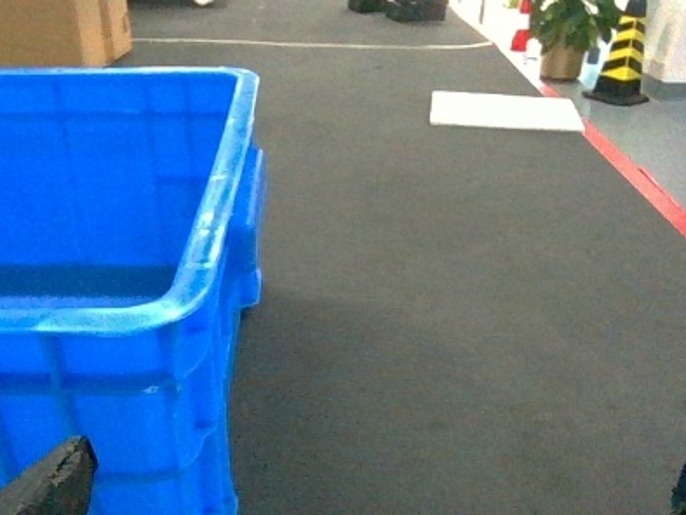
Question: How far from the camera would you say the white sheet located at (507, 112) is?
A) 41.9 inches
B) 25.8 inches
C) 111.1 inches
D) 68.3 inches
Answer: A)

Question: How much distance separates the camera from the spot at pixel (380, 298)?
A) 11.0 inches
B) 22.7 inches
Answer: B)

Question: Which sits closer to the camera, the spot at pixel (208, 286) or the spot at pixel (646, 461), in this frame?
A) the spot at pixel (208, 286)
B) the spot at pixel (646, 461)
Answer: A)

